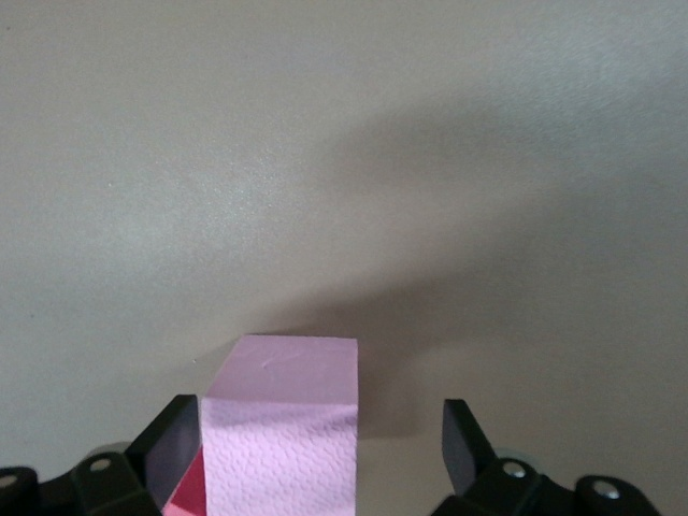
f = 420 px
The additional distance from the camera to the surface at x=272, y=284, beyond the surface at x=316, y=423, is 2.2in.
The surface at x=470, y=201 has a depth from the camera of 7.9in.
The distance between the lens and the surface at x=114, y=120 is 7.8in.
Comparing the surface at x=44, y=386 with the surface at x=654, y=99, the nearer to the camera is the surface at x=654, y=99.
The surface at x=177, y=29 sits 7.5in from the camera.
